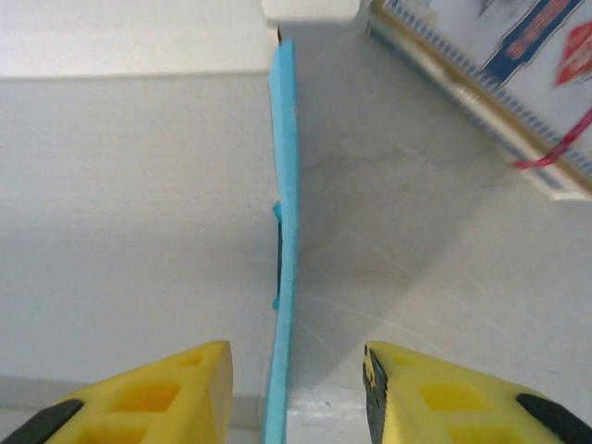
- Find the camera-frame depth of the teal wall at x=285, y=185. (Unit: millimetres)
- Around 127 mm.
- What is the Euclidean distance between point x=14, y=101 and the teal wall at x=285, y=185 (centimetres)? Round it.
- Around 11 cm.
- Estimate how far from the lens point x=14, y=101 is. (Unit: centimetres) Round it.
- Around 14 cm.
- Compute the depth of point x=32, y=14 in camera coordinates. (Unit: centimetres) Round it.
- Around 13 cm.
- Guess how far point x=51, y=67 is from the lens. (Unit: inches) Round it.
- Around 5 in.
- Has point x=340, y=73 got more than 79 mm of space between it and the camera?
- Yes.
